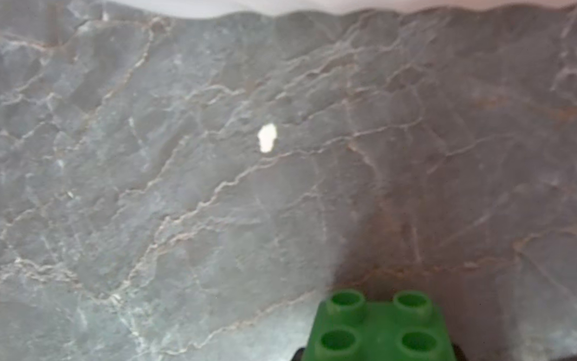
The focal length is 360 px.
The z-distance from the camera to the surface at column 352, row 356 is 75 millimetres.
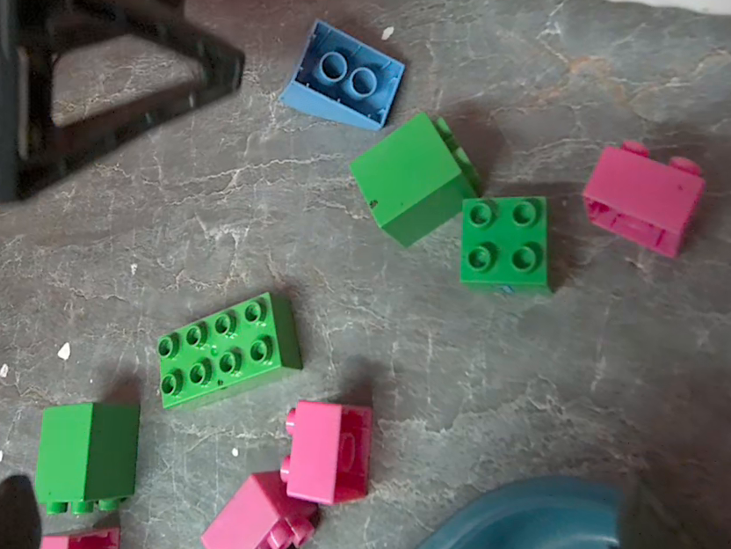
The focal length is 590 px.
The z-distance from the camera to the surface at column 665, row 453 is 217 millimetres.
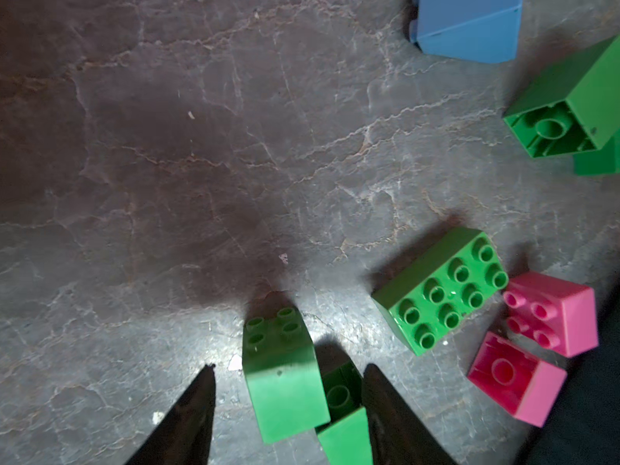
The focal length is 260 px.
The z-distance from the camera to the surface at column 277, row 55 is 126 millimetres.
